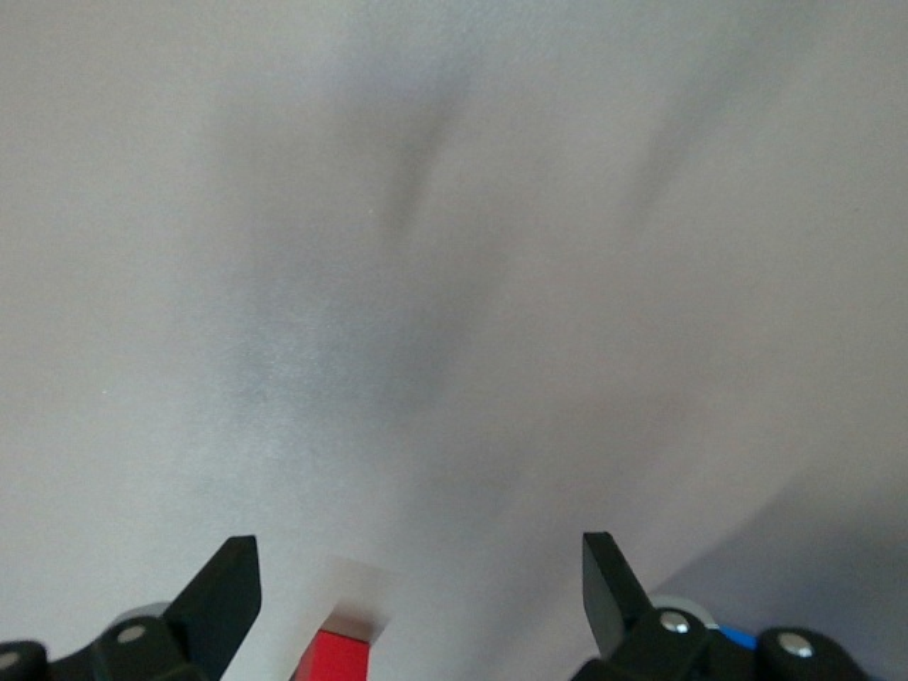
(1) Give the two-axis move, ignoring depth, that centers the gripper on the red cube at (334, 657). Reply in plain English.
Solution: Go 6.1 cm left and 14.5 cm down.
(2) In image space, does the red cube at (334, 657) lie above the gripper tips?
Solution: No.
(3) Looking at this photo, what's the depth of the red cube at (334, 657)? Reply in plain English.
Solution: Close to 32.3 cm.
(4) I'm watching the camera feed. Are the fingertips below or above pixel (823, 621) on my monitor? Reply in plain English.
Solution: In the picture, the fingertips are above pixel (823, 621).
